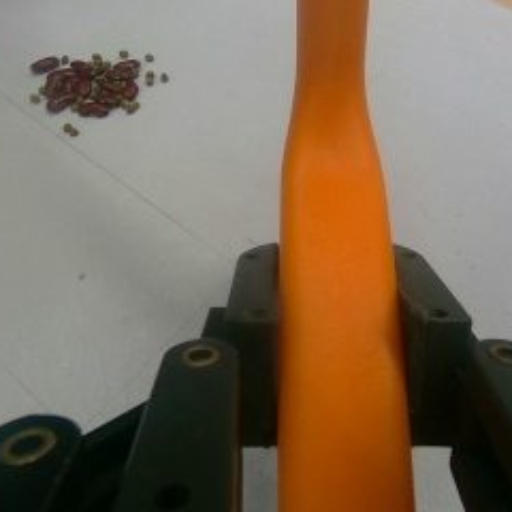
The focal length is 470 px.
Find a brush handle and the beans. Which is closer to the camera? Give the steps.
Brush handle: at (342, 214), depth ≈ 9.7 cm
Beans: at (90, 86), depth ≈ 26.3 cm
Compare the depths: 9.7 < 26.3
Closer to the camera: brush handle
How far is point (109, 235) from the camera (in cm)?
21.4
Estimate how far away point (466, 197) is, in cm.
23.9
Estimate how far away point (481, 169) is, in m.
0.251
